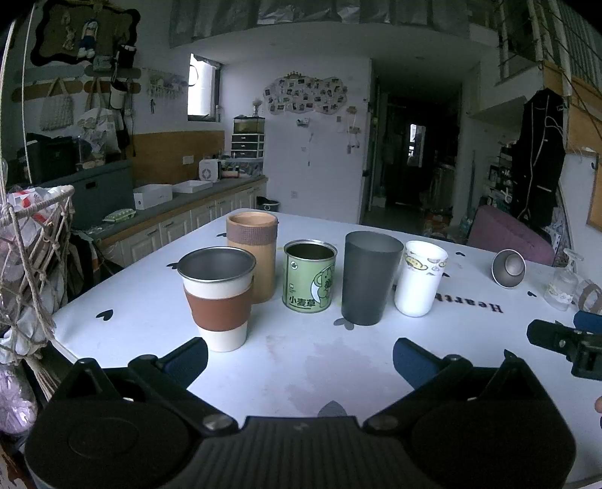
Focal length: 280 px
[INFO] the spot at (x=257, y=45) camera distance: 2.0m
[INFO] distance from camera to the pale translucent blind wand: pale translucent blind wand not found
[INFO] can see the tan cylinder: yep
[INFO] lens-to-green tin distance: 0.4m
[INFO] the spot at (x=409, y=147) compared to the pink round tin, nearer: not in view
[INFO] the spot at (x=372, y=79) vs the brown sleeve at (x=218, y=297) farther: the spot at (x=372, y=79)
